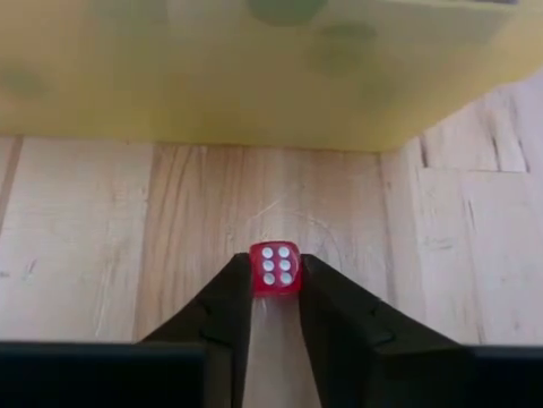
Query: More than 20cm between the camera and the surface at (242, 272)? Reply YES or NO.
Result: NO
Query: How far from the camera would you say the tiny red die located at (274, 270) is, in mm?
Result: 102
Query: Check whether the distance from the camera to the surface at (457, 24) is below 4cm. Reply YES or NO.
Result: NO
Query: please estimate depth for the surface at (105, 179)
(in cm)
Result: 11.5
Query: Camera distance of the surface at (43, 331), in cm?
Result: 9.9
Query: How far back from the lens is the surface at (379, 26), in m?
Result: 0.070
